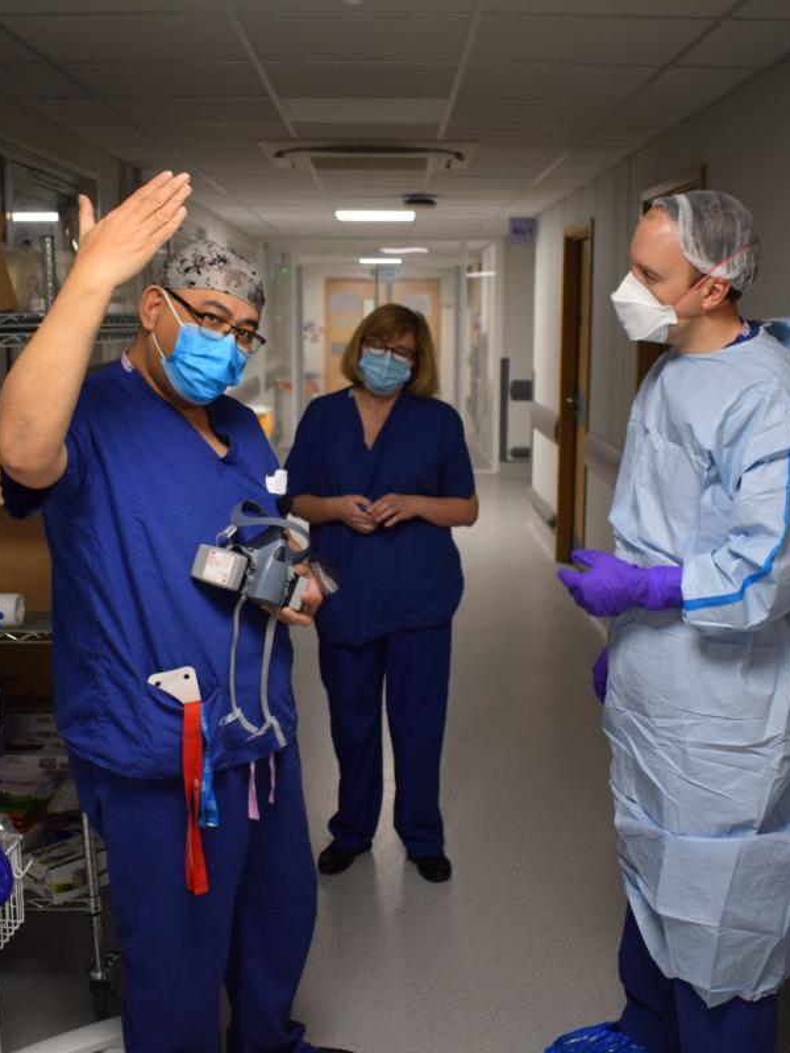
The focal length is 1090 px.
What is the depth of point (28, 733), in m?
2.44
